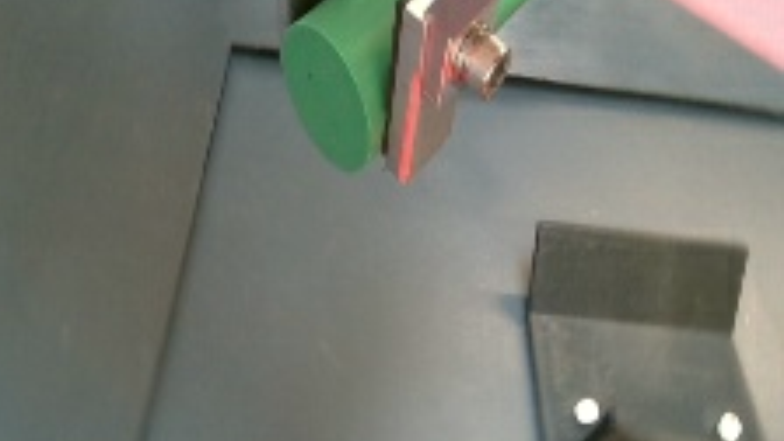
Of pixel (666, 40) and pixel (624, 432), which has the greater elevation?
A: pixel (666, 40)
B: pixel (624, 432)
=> B
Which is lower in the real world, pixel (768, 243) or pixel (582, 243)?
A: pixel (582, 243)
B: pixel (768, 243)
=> B
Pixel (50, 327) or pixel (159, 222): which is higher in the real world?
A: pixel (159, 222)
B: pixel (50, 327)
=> B
